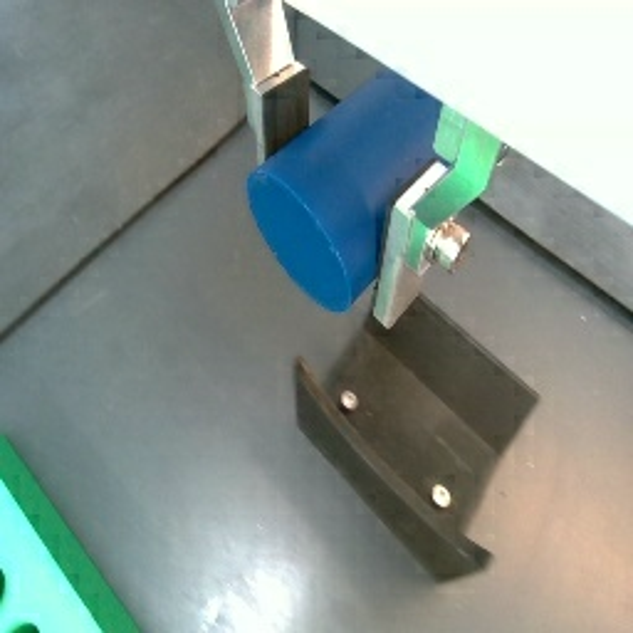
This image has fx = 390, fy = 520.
Under 6 cm from the camera, point column 433, row 236?
No.
How far does the camera sit from the fixture @ column 416, row 429?
26.9 cm.
Compute the depth of point column 97, row 211 in camera coordinates.
32.9 cm.
